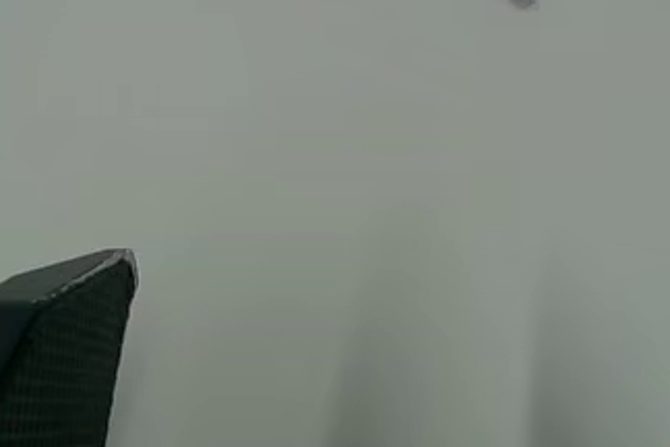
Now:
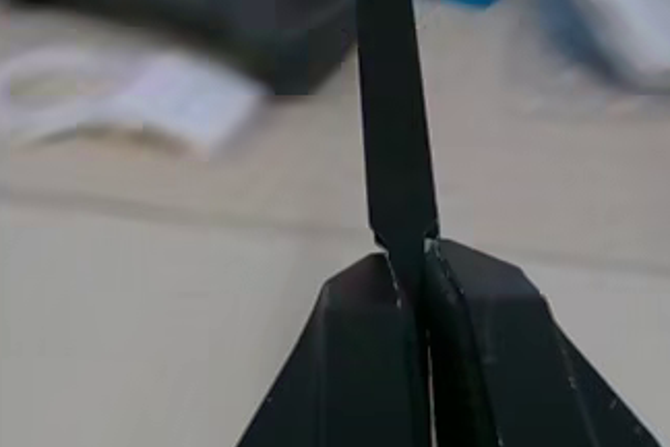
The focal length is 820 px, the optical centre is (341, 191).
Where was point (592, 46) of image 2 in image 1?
out of view
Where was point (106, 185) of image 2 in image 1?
out of view
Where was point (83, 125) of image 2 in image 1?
out of view
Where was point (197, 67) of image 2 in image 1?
out of view
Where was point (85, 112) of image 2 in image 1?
out of view
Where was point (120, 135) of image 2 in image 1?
out of view
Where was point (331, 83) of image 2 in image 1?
out of view
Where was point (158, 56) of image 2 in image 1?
out of view
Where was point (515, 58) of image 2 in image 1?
out of view
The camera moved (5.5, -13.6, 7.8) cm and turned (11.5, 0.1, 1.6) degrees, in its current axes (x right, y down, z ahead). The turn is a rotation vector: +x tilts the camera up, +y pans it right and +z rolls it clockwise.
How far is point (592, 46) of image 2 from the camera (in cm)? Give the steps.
In image 1: out of view, so can't triangulate
Depth ≈ 38.4 cm
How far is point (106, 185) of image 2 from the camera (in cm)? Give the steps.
In image 1: out of view, so can't triangulate
Depth ≈ 30.2 cm
